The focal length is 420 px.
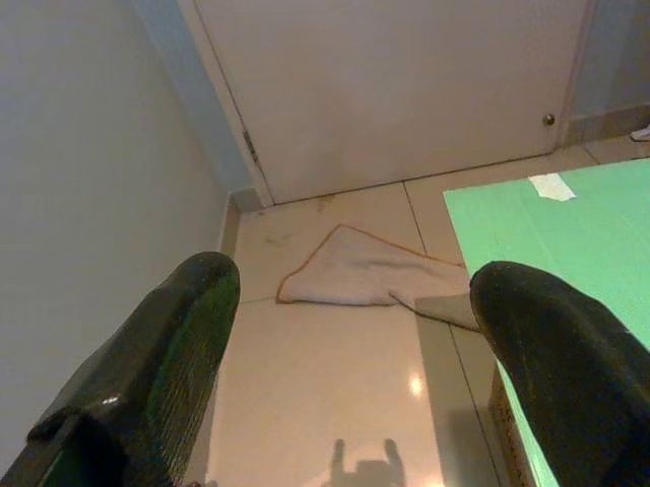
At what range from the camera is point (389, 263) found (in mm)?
998

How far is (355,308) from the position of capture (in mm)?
932

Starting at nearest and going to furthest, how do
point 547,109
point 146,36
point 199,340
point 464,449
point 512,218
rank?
point 199,340, point 512,218, point 464,449, point 146,36, point 547,109

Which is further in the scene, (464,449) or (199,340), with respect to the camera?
(464,449)

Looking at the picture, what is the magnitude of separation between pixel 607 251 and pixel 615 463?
0.363 m

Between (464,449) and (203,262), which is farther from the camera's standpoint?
(464,449)

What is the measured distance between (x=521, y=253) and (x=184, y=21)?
2.822 ft

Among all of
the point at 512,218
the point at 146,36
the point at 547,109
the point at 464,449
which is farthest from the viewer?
the point at 547,109

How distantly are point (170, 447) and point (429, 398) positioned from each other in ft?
2.629

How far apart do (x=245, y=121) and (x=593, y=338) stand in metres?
1.071

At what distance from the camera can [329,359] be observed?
868 millimetres

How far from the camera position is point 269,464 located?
2.502 feet

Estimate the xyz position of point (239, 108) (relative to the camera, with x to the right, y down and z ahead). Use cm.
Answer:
(-22.5, -33.7, 102.8)

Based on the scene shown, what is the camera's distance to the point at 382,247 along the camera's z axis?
1.037 m

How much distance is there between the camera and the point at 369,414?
790mm

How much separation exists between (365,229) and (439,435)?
0.526 metres

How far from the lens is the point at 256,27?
0.903 m

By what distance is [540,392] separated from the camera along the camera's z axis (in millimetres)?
76

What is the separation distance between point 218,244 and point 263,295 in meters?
0.191

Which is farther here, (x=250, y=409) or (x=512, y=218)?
(x=250, y=409)

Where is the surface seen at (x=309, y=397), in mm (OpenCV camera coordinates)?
(-41, 308, 827)

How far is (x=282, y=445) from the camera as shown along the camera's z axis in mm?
778

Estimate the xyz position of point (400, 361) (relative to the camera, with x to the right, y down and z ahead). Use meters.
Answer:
(0.145, 0.241, 0.842)
